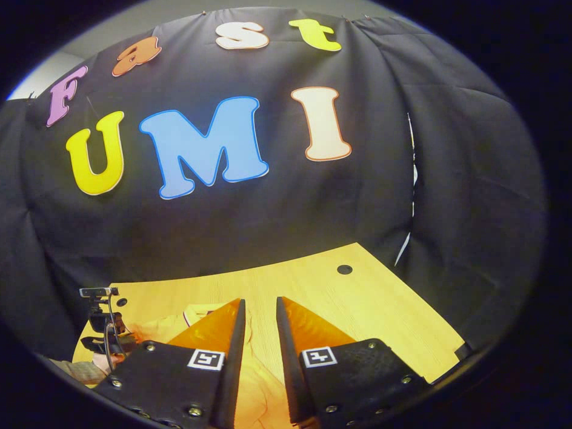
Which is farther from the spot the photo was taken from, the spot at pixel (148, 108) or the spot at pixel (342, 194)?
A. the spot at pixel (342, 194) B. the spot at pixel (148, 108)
A

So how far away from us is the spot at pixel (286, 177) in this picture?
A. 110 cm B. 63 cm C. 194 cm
B

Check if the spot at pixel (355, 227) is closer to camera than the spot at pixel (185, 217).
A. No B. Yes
A

